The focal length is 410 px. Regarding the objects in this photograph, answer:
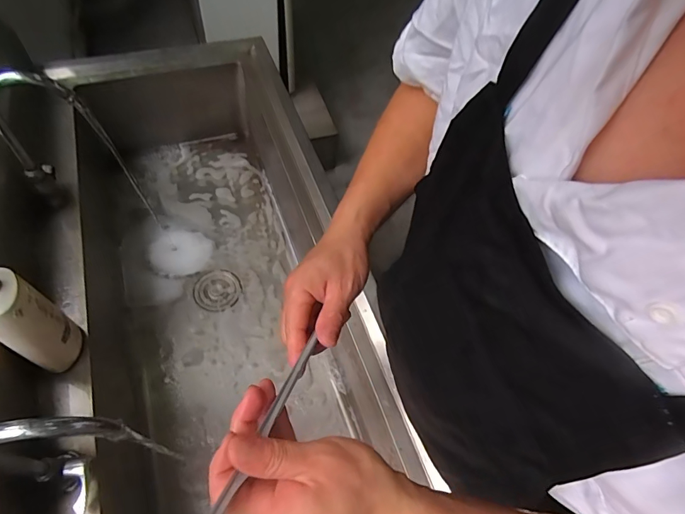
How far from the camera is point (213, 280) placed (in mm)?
932

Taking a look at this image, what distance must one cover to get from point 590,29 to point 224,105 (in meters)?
1.018

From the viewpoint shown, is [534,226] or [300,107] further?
[300,107]

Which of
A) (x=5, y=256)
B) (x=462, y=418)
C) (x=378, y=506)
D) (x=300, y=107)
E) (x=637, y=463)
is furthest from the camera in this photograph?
(x=300, y=107)

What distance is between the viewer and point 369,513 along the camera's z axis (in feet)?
0.811

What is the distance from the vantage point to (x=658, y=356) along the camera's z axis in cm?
17.7

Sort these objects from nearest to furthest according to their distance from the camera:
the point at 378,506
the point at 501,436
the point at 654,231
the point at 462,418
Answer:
the point at 654,231
the point at 378,506
the point at 501,436
the point at 462,418

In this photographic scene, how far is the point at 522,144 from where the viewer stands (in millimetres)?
238

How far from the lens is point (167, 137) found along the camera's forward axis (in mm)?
1074

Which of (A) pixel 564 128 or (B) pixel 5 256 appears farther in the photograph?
(B) pixel 5 256

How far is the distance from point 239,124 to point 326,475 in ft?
3.500

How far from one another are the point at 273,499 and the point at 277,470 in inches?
0.74

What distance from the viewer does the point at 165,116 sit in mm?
1023

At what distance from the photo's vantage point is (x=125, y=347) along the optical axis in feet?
2.732

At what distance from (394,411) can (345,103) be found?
170.3 centimetres

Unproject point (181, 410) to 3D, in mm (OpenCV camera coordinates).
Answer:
(-320, 304, 768)

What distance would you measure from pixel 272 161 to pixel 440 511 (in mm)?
928

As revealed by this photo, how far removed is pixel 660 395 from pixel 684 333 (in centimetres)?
3.9

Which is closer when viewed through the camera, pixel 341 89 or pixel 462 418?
pixel 462 418

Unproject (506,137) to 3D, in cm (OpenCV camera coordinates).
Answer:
(9.4, -6.8, 24.7)

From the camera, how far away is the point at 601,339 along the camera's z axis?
20.7 cm

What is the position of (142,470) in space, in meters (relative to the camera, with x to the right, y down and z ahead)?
(-0.349, 0.371, 0.662)

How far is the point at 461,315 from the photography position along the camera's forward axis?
0.288m
